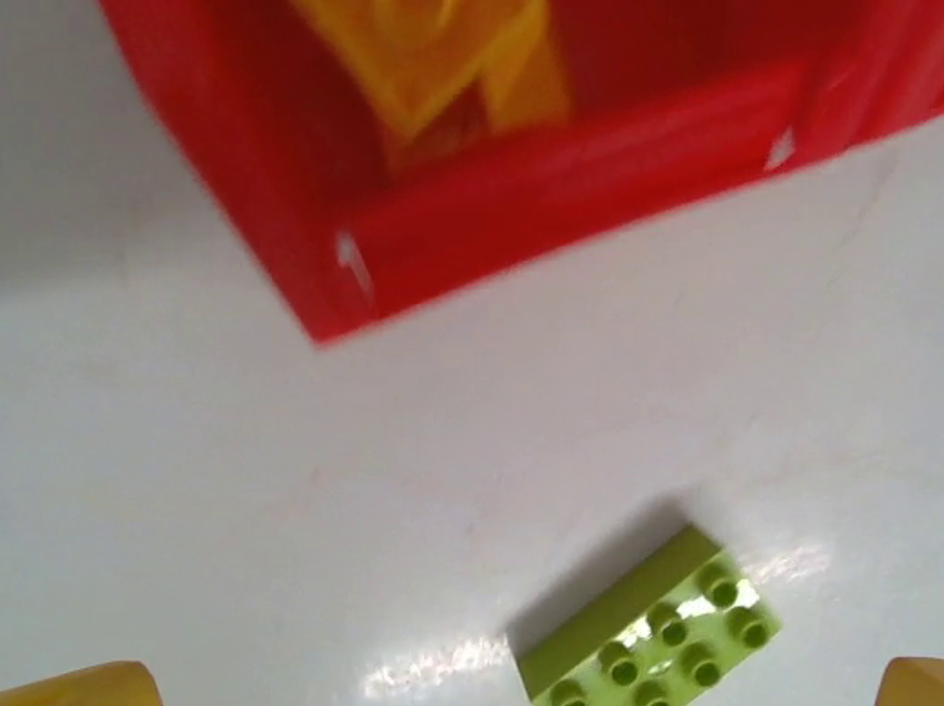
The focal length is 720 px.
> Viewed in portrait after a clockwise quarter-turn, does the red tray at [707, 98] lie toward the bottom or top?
bottom
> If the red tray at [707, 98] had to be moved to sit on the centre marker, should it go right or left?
left
